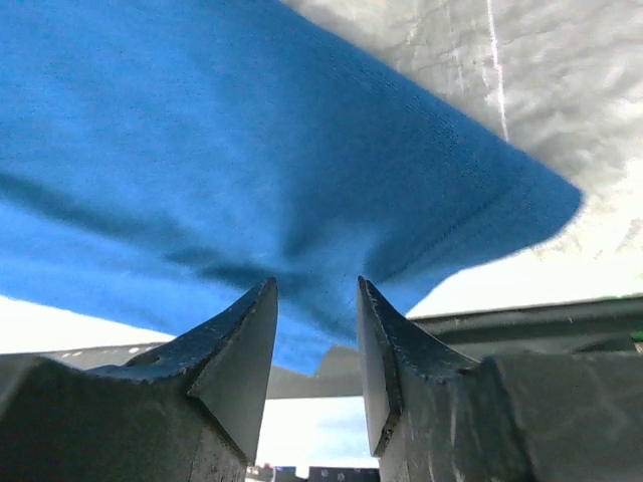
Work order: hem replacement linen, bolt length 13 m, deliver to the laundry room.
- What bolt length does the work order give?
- The work order gives a bolt length of 13 m.
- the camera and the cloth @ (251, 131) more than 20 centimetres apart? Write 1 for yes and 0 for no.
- 0
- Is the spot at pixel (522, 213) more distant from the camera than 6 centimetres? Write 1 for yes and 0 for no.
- 1
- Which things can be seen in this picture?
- A piece of blue fabric, two dark gripper fingers, a pale surface and a dark strip or bar are in view.
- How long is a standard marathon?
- About 42.2 kilometres
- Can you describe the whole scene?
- A blue piece of fabric lies across a pale, shiny-looking surface, with a corner pointing to the right. Two dark gripper fingers reach in from the bottom edge, and a dark strip runs across the lower part of the view behind them.
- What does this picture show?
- It shows a close view of blue fabric on a light surface, with the two dark fingers of a gripper in front of it.
